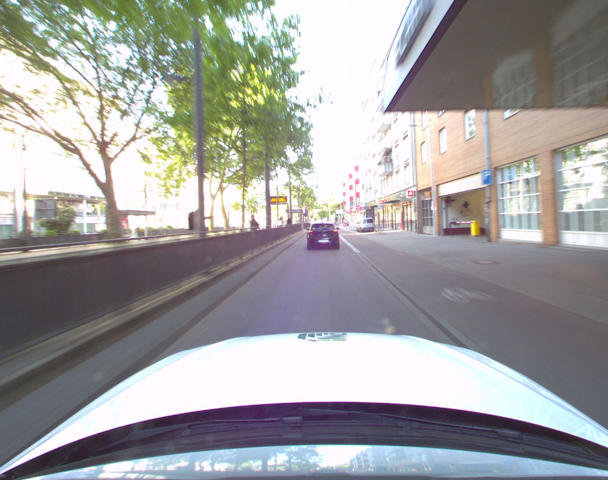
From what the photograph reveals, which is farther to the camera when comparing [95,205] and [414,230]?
[95,205]

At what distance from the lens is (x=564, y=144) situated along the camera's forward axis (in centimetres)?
1066

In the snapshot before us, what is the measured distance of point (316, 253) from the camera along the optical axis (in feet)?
47.7

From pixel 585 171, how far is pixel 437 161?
41.3 feet

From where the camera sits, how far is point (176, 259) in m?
5.43

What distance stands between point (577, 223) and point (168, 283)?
14.1 m

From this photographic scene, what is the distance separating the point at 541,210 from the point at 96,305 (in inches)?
591

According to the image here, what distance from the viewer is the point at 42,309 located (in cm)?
292

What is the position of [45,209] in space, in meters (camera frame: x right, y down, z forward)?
(-28.17, -3.42, 34.46)

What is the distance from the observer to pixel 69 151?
48.9 meters

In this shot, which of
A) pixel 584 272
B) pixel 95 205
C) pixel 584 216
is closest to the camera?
pixel 584 272

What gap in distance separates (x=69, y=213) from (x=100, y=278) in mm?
44067

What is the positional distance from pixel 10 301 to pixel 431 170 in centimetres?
2432

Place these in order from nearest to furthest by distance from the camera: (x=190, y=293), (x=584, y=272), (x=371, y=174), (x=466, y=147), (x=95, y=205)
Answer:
(x=190, y=293) < (x=584, y=272) < (x=466, y=147) < (x=371, y=174) < (x=95, y=205)

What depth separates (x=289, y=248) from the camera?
56.3 feet

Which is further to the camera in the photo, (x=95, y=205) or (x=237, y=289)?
(x=95, y=205)

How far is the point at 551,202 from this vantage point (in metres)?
11.6

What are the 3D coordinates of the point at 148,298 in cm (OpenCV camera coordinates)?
(-227, 83, 466)

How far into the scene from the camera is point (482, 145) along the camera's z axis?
16.0 metres

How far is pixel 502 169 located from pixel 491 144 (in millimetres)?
1439

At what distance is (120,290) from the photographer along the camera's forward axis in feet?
13.1

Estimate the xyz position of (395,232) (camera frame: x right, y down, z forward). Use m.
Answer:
(9.75, -0.84, 31.73)
